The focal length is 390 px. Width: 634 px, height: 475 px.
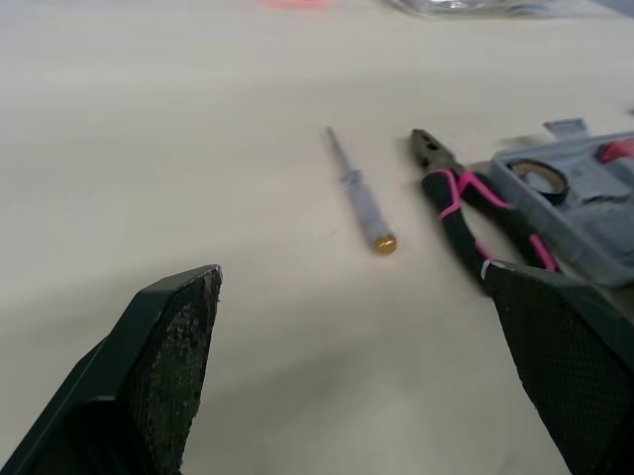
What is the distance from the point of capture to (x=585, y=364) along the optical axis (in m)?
0.065

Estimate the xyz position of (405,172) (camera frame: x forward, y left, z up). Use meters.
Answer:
(0.275, -0.060, 0.046)

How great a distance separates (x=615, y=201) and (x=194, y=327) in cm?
30.6

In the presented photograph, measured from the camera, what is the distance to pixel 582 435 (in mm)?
67

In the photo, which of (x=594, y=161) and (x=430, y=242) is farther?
(x=594, y=161)

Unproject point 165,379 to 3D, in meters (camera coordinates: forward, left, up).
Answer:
(0.067, 0.027, -0.025)

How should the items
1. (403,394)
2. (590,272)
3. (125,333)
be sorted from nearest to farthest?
(125,333)
(403,394)
(590,272)

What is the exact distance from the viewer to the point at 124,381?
0.185 feet

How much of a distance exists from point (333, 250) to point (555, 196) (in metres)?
0.159

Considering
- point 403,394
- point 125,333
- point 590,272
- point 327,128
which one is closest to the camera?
point 125,333

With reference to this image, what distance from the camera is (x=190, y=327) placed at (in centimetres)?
8.0

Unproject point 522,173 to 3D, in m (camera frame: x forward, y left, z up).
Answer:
(0.275, -0.143, 0.045)

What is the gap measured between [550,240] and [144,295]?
24.5 centimetres

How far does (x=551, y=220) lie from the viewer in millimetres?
241

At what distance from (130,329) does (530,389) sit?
0.080m

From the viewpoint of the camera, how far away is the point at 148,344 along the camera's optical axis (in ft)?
0.203

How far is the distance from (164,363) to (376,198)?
0.197 metres

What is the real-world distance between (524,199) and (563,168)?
7.3 cm

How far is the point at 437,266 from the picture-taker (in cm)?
21.4

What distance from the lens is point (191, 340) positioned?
0.081 meters

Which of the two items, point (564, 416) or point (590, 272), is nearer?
point (564, 416)

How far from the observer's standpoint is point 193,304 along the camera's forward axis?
83 mm

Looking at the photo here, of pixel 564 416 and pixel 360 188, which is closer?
pixel 564 416
